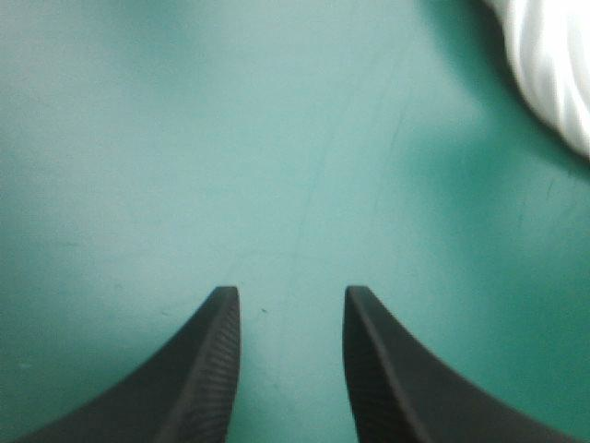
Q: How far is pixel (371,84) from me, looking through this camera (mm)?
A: 241
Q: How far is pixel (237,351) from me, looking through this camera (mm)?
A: 111
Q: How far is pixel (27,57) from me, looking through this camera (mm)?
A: 186
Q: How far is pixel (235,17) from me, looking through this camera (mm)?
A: 225
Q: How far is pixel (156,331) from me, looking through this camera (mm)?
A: 177
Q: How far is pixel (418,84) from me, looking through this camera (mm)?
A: 252
